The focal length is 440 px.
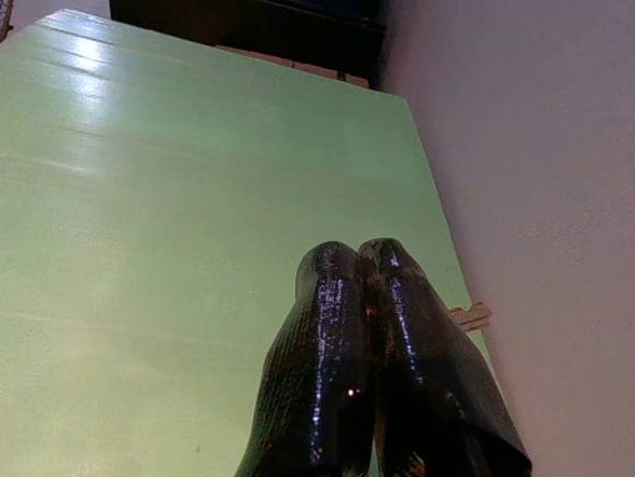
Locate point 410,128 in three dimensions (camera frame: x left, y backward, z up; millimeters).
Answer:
(-114, -534, 135)

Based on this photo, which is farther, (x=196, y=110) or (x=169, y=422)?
(x=196, y=110)

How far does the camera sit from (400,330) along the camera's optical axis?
0.065m

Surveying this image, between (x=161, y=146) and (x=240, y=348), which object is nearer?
(x=240, y=348)

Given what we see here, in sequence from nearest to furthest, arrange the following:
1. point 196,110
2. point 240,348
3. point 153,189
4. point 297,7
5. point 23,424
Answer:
point 23,424 < point 240,348 < point 153,189 < point 196,110 < point 297,7

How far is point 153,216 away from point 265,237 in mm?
83

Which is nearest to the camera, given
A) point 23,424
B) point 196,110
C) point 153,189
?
point 23,424

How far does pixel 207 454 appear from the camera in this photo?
0.213 metres

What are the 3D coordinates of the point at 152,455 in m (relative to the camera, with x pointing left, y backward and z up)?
(0.078, -0.208, -0.102)

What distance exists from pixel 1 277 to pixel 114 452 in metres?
0.128

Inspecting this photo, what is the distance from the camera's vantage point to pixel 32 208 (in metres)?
0.299

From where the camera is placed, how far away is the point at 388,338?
6.5 cm

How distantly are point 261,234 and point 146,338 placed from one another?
11.6cm

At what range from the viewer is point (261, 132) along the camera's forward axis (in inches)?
17.43

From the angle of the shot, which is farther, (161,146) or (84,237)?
(161,146)

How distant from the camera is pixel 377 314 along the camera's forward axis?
0.070 meters

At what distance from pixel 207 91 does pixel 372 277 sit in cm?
46.3

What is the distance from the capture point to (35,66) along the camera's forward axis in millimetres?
445

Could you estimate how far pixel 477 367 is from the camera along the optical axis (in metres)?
0.062

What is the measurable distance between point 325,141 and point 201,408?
0.306 metres

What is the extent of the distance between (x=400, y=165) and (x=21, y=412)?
37.4 cm

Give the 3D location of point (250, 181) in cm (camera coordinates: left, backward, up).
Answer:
(5.8, -37.8, 4.9)

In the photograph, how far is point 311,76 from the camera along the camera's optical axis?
58.8cm
